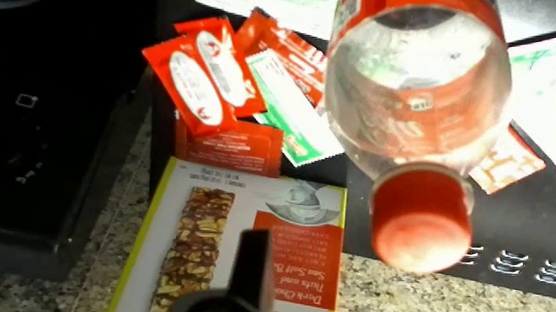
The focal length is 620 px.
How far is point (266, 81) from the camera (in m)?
0.403
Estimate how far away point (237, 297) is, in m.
0.122
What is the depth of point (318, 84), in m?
0.403
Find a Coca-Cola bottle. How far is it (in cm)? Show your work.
Location: (421, 82)
Edges: (325, 80), (511, 80)
Apparent span = 511 − 325 = 186 px
Real span ≈ 7.4 cm
Depth = focal length × real span ÷ apparent span = 620 × 7.4 ÷ 186 = 24.7 cm
